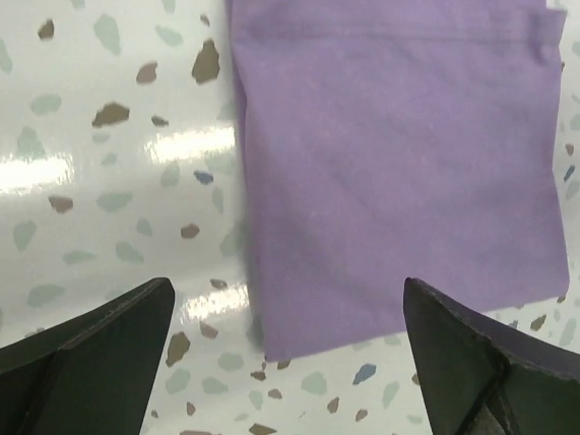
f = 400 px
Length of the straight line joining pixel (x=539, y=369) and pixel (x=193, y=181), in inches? 7.6 inches
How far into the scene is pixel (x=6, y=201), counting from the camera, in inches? 7.8 inches
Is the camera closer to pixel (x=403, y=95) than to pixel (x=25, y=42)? No
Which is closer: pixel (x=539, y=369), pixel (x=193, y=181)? Pixel (x=539, y=369)
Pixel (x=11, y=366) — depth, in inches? 2.9 inches
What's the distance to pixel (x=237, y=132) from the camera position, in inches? 9.1 inches
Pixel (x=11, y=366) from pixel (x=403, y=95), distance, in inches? 10.0 inches
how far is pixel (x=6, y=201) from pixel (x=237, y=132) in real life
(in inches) 4.8 inches
